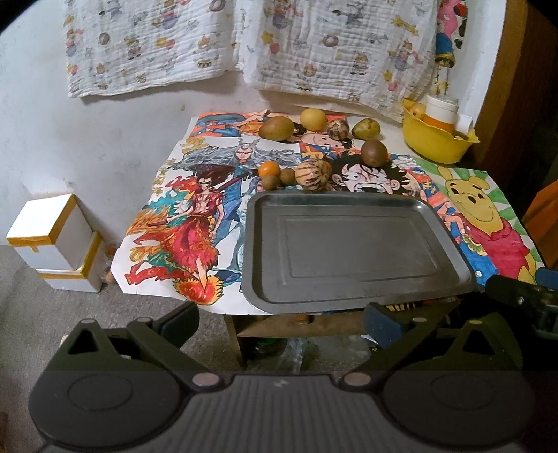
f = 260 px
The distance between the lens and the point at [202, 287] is 27.8 cm.
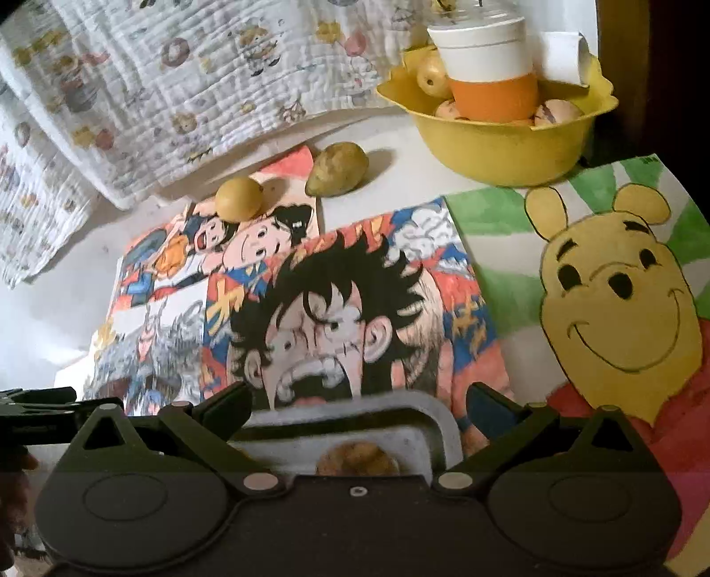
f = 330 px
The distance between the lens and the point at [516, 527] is 4.0 cm.
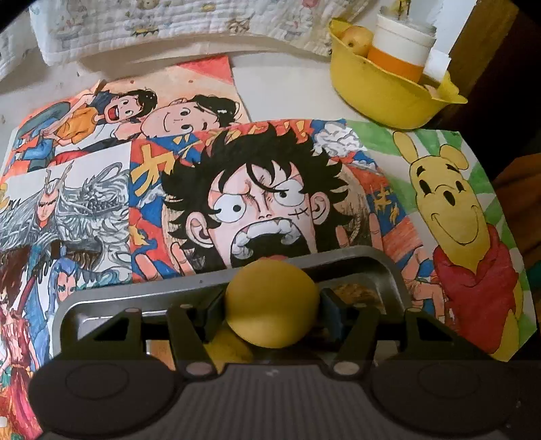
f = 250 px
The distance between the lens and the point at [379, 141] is 29.1 cm.
